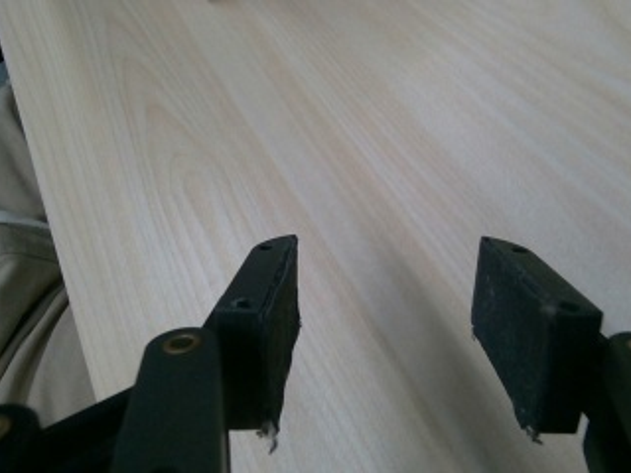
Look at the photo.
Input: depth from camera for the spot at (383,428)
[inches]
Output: 5.3 in
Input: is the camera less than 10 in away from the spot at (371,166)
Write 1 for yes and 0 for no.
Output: 1
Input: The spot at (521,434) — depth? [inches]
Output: 4.8 in
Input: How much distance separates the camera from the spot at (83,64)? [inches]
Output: 9.8 in
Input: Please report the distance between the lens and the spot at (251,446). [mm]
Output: 144 mm
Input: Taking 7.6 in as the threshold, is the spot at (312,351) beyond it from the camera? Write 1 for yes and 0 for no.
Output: 0
